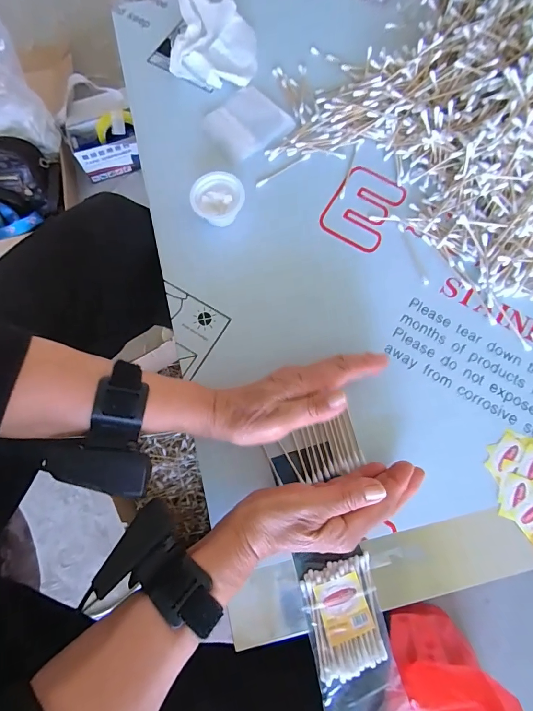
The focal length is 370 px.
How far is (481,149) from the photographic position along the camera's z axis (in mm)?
360

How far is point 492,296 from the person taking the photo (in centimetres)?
37.4

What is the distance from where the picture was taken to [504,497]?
0.34 m

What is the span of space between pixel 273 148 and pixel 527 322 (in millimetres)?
327

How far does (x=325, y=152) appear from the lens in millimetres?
413

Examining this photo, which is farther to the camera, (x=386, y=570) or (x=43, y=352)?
(x=386, y=570)

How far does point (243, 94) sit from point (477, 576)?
545mm

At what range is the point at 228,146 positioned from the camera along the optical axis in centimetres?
41.5

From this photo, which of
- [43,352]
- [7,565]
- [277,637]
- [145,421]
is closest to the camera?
[43,352]

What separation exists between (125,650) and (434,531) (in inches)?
10.30

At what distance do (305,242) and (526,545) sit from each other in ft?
1.16

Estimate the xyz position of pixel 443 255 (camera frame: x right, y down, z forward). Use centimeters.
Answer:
(18.6, -10.4, 38.6)

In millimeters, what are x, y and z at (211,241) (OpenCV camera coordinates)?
(-62, -128, 413)

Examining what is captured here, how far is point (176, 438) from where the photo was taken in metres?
0.71

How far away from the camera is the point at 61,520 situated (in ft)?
2.48

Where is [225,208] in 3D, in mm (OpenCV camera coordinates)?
(-43, -153, 383)

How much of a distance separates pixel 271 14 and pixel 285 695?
0.78 m

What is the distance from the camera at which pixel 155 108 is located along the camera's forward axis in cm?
44.0

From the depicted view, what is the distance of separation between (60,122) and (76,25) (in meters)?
0.48

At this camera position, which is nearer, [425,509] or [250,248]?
[425,509]

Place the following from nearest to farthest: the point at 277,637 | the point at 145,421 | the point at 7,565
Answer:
the point at 145,421 < the point at 277,637 < the point at 7,565

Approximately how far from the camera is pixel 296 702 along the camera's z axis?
0.31 meters
